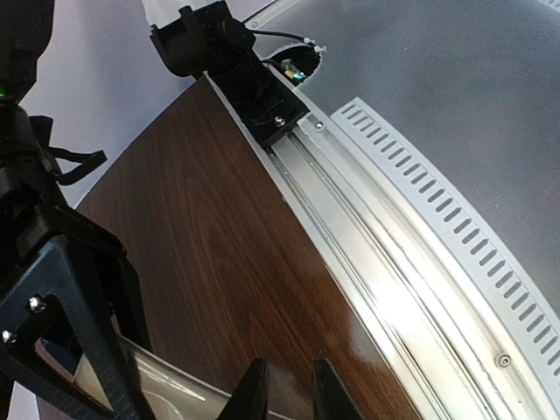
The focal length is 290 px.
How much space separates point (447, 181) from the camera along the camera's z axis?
22.5cm

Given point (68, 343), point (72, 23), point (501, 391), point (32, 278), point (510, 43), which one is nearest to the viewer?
point (32, 278)

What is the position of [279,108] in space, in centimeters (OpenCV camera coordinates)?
(-0.9, -12.8, 32.6)

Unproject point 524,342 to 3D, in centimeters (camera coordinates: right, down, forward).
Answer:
(17.5, 9.1, 15.5)

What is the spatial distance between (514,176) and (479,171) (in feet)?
0.105

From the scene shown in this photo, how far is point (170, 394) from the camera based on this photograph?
0.308ft

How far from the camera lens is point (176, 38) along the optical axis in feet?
0.795

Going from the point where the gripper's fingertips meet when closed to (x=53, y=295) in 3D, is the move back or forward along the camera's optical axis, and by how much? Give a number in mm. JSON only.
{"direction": "back", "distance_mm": 21}

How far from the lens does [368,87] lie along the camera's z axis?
0.294m

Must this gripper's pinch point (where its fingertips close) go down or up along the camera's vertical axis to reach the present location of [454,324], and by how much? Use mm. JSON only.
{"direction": "down", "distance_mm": 26}

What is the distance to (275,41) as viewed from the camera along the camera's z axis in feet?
1.319

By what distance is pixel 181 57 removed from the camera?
259mm

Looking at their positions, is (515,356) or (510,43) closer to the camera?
(515,356)

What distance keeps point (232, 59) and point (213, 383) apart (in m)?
0.332

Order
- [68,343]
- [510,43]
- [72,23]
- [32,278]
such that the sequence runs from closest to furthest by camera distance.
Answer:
[32,278]
[68,343]
[510,43]
[72,23]

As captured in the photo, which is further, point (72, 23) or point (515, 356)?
point (72, 23)

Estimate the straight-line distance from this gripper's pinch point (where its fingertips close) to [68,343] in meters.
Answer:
0.114

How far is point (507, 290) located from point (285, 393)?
19.8cm

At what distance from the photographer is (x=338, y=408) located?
0.204ft

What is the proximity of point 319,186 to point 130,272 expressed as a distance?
0.623 ft

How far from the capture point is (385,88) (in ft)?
0.929

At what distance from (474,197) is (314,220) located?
0.473 ft

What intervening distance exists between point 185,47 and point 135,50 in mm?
252

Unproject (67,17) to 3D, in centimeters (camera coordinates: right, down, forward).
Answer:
(-35.4, -32.4, 30.5)

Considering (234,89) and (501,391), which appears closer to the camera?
(501,391)

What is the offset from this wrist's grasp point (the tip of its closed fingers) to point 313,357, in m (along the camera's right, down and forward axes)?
(0.021, 0.061, 0.131)

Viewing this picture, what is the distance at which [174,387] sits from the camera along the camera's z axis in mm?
96
